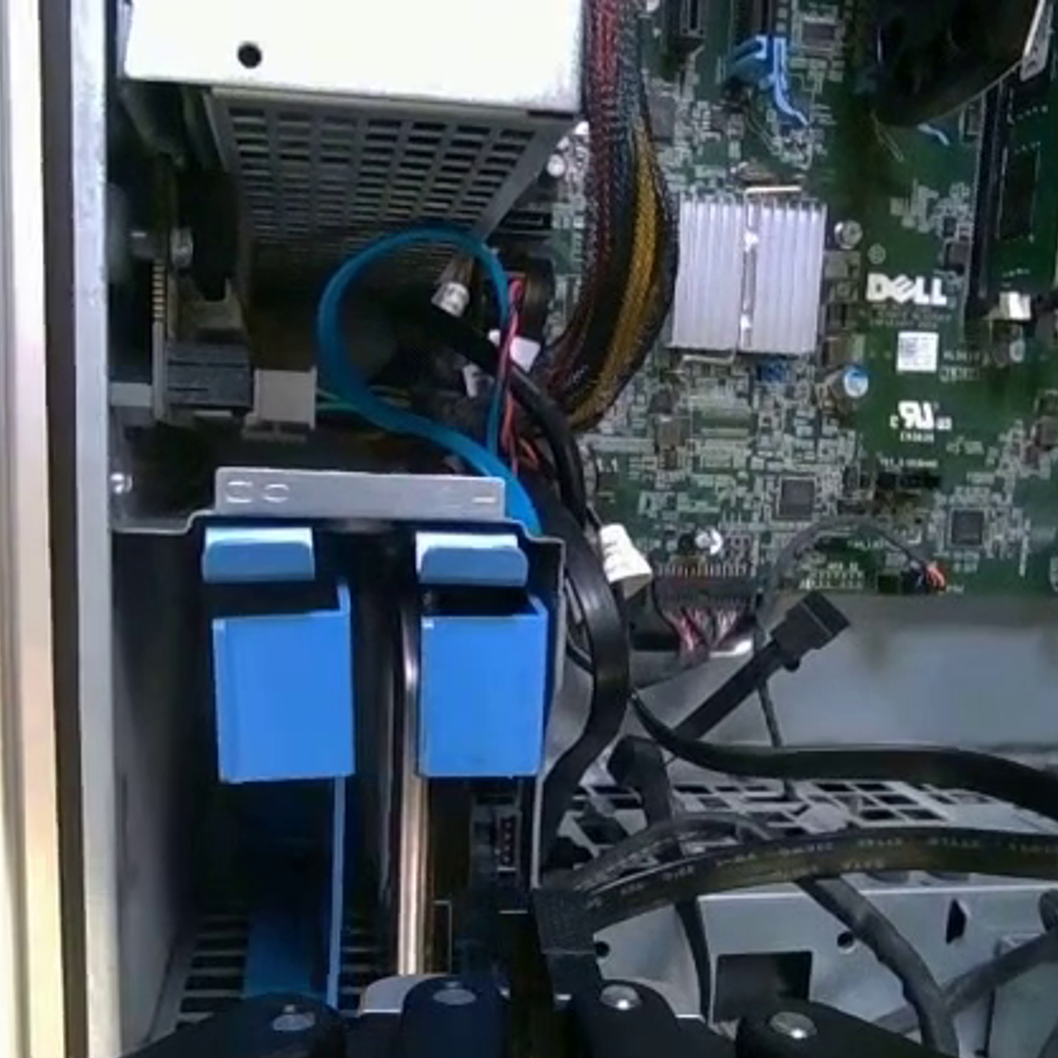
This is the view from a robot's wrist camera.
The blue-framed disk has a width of 21 millimeters.
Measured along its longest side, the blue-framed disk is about 38 millimeters.
